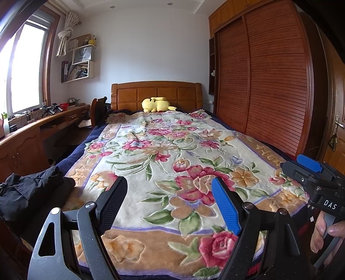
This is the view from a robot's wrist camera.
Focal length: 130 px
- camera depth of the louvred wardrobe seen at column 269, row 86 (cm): 75.3
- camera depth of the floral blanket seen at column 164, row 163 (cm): 67.7
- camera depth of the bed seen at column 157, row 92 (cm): 182.7
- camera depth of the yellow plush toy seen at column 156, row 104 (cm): 166.0
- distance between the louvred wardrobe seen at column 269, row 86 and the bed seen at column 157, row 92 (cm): 147.2
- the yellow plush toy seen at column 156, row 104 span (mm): 361
